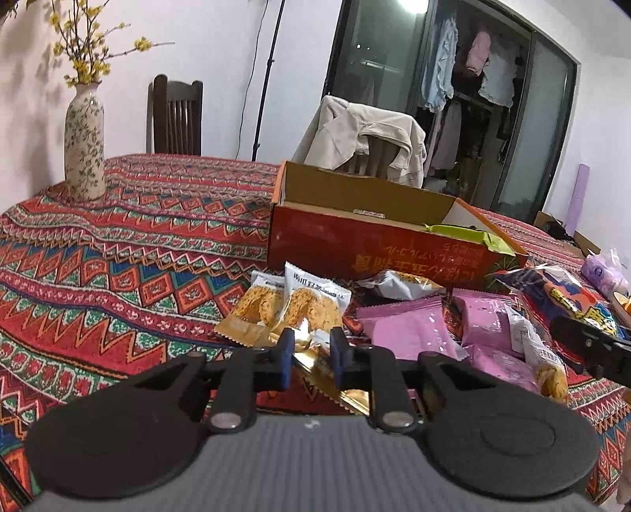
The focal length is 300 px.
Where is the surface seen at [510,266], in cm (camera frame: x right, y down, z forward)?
(25.2, 0.6, 31.6)

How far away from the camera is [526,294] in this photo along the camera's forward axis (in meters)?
0.201

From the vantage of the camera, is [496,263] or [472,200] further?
[472,200]

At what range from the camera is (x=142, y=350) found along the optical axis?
0.565 ft

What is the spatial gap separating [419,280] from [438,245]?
5.5 centimetres

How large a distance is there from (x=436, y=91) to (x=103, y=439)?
9.639 ft

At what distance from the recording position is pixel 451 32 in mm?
1892

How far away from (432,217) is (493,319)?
11.96 inches

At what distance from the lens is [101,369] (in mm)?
145

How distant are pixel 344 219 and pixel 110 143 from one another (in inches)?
25.84

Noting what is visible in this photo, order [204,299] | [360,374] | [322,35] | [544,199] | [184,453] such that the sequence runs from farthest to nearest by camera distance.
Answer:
[544,199] → [322,35] → [204,299] → [360,374] → [184,453]

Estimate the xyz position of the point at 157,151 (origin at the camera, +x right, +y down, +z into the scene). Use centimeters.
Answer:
(-48.0, -34.3, 77.6)

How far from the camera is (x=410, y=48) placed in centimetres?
169.5

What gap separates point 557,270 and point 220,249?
340 mm

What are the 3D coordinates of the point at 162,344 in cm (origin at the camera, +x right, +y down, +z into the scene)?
(-10.9, 5.9, 18.9)

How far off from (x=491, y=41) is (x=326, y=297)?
339.6cm

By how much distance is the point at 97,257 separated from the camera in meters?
0.242

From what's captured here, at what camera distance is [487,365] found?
19.9 centimetres

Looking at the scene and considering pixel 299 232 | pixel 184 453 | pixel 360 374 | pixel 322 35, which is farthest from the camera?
pixel 322 35

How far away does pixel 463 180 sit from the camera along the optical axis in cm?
367.7

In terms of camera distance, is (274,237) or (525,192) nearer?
(274,237)

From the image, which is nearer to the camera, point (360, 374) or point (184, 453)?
point (184, 453)

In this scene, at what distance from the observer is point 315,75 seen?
5.482 feet
